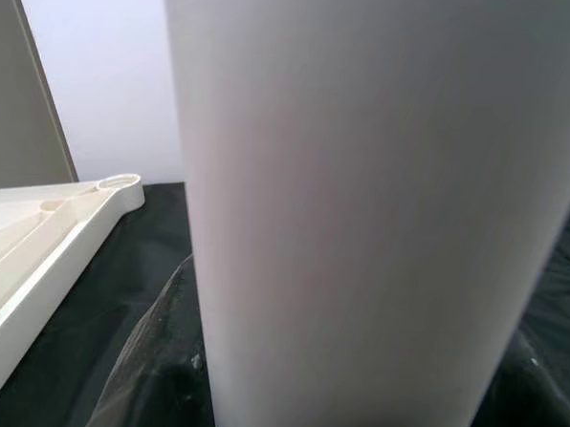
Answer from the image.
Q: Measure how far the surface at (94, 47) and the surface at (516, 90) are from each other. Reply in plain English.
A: About 61.2 cm.
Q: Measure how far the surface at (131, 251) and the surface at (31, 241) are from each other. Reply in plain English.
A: About 9.7 cm.
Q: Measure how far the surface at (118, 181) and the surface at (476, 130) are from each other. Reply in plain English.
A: About 52.1 cm.
